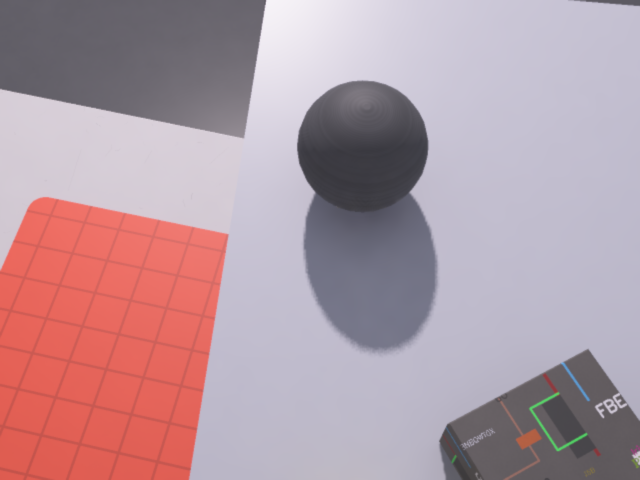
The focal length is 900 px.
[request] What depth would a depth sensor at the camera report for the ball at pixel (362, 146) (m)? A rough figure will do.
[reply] 0.43
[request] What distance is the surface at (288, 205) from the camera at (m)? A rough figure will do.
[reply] 0.48
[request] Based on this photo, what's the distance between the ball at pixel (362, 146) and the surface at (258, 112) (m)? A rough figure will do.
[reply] 0.10
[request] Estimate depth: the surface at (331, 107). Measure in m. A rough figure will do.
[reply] 0.44
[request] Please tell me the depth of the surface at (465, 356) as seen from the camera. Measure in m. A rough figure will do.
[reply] 0.44
